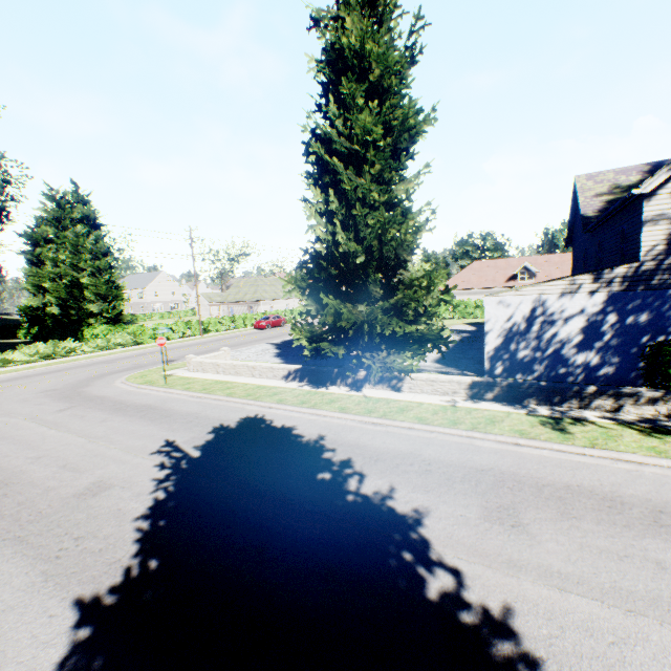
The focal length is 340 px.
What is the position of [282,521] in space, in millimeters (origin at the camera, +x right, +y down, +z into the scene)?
(-961, 3378, 6090)

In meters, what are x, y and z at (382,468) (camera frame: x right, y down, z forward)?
(1.07, 3.05, 7.72)

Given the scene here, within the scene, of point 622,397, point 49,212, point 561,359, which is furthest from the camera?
point 49,212

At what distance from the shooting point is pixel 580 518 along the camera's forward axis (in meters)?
5.73

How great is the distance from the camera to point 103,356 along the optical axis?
26375 mm

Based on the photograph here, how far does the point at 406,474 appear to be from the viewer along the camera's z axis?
292 inches

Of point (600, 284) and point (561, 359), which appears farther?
point (561, 359)

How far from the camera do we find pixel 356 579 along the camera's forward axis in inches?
188

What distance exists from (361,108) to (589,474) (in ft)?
41.9

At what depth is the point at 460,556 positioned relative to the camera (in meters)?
5.07

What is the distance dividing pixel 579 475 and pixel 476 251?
62744 mm

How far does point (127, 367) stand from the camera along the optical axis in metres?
21.9

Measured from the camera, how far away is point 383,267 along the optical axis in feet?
45.8

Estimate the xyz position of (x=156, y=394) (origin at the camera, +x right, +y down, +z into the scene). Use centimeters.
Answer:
(-802, 266, 1505)

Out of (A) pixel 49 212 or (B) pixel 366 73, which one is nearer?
(B) pixel 366 73

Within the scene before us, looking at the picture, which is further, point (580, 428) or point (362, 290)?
point (362, 290)

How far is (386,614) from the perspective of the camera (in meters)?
4.23

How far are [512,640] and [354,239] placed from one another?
11.3 metres

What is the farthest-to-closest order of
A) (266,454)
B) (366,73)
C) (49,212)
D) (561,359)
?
(49,212), (561,359), (366,73), (266,454)

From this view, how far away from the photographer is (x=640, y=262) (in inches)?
464

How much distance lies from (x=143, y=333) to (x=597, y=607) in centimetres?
3647

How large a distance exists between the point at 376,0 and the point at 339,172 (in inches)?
248

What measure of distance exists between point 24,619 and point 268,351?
20.5m
